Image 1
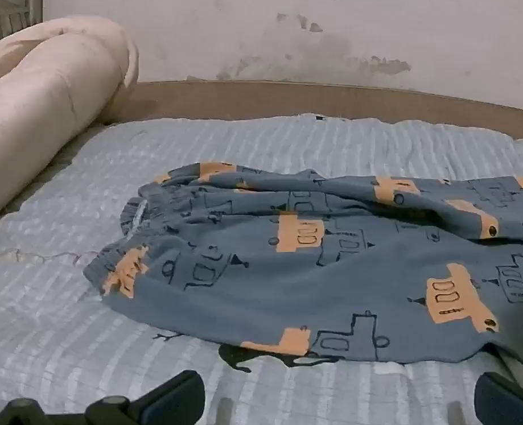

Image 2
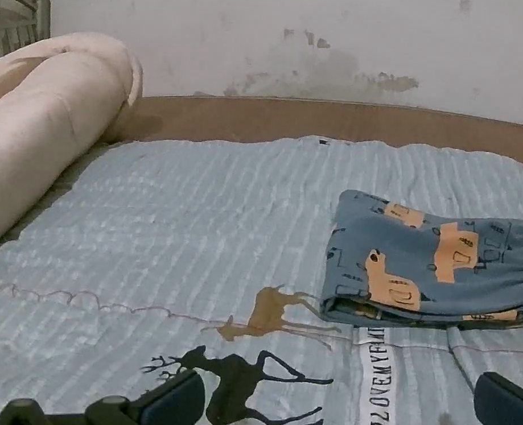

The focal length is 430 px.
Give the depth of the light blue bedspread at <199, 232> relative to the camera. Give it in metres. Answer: 0.440 metres
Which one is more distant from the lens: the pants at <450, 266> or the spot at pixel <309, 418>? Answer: the pants at <450, 266>
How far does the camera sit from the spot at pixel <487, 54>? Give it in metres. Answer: 1.268 metres
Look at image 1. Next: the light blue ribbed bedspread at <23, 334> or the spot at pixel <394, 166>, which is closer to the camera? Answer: the light blue ribbed bedspread at <23, 334>
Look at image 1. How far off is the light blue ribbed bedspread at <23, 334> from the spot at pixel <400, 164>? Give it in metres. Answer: 0.467 metres
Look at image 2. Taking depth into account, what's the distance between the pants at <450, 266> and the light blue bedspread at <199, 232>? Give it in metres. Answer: 0.250 metres
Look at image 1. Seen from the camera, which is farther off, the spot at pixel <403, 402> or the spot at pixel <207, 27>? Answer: the spot at pixel <207, 27>
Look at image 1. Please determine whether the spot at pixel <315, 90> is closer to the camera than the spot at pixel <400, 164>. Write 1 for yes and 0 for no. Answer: 0
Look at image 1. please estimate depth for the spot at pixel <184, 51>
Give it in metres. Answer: 1.538 metres
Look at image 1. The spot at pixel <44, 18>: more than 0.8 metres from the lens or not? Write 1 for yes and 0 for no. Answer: 1
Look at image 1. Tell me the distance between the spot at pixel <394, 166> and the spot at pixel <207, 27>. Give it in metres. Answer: 1.214 metres
